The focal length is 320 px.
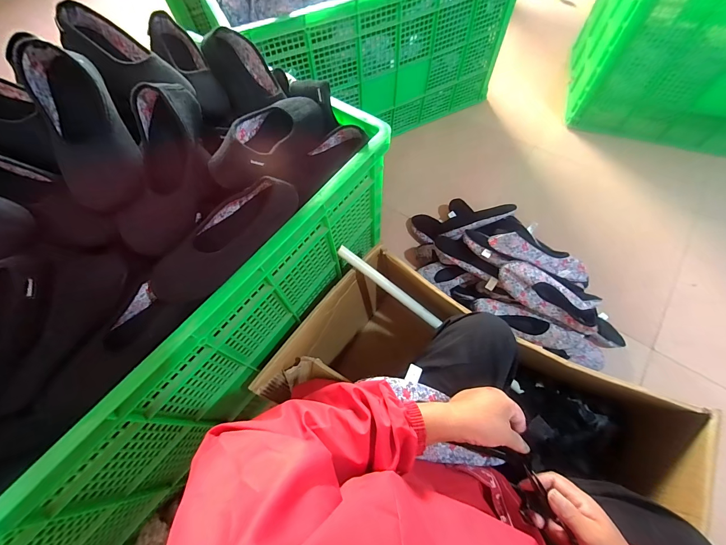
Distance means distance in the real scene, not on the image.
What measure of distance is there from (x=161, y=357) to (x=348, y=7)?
0.997 meters

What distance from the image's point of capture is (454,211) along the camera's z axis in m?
1.088

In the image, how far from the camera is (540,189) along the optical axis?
1325 millimetres

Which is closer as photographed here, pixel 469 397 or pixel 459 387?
pixel 469 397

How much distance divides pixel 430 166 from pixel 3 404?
1.342 metres

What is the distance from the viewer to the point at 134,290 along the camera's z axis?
46.7 cm

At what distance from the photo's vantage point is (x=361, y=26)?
3.074ft

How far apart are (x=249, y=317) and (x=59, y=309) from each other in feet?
0.831

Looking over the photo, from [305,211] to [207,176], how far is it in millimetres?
158

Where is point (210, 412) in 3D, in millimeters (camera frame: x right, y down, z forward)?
(-314, 288, 650)

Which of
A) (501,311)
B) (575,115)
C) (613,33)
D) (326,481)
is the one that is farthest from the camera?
(575,115)

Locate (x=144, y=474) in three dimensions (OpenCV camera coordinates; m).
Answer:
(-0.403, 0.371, 0.582)

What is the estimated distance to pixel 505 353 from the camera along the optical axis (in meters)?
0.525

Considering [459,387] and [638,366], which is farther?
[638,366]

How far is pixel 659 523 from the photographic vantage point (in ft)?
1.555

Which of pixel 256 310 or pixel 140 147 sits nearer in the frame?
pixel 140 147

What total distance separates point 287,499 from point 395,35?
1212 mm

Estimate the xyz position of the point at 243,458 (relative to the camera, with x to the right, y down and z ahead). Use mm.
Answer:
(-113, 176, 299)

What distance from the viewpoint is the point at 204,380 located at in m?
0.570

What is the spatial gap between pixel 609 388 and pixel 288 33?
116.0cm

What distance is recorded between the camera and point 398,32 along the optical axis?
100.1cm

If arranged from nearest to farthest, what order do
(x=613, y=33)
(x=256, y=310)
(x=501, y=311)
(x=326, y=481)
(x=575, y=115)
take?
(x=326, y=481) → (x=256, y=310) → (x=501, y=311) → (x=613, y=33) → (x=575, y=115)

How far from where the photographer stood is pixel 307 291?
71.7 cm
